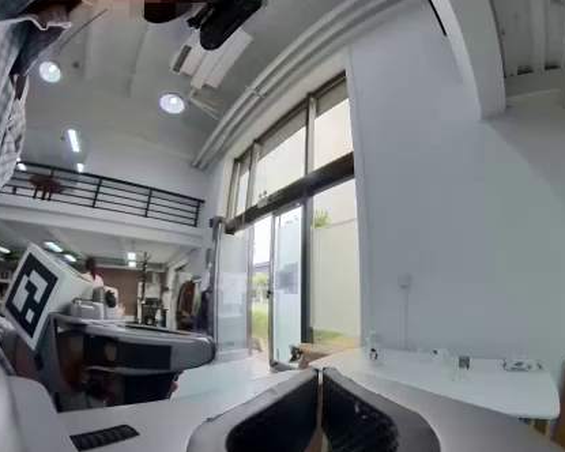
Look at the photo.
table pixel - (x=475, y=391)
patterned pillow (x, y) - no patterned pillow in this image
